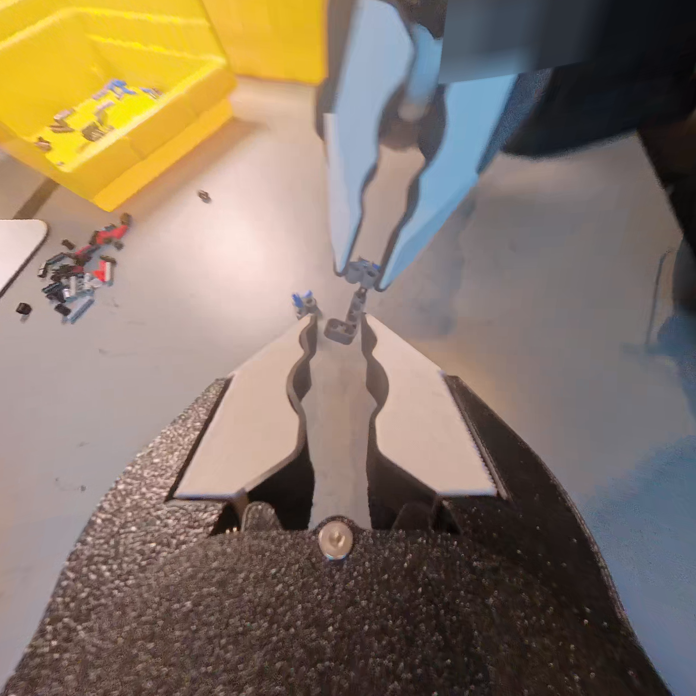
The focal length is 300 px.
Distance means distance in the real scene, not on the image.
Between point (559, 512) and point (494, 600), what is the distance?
0.026 metres

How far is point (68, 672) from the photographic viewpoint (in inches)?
1.52

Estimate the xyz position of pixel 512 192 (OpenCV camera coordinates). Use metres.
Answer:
(0.131, -0.125, 0.242)

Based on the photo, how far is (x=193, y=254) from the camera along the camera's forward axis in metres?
0.262

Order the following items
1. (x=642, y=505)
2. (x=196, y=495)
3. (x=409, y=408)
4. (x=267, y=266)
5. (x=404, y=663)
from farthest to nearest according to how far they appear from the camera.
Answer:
(x=267, y=266), (x=642, y=505), (x=409, y=408), (x=196, y=495), (x=404, y=663)

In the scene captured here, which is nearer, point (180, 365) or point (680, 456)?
point (680, 456)

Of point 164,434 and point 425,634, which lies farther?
point 164,434

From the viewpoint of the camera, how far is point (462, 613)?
44 mm

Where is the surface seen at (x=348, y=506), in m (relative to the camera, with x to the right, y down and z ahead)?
(0.000, 0.083, 0.158)

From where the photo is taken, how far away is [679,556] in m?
0.132

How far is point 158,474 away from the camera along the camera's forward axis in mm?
66

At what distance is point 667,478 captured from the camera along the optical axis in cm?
14.5

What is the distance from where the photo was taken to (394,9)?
116 mm

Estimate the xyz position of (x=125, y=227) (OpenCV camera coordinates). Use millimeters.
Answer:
(-215, -116, 286)

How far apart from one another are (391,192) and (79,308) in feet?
0.919

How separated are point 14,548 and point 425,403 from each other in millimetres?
248

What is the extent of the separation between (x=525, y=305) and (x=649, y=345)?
6.7 centimetres

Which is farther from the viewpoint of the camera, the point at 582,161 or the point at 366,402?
the point at 582,161

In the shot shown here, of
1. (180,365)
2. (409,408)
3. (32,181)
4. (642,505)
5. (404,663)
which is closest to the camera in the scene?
(404,663)

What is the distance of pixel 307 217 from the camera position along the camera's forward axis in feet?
0.865

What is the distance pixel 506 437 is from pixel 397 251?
9.4cm

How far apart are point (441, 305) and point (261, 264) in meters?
0.146

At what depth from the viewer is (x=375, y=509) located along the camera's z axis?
6.10 inches
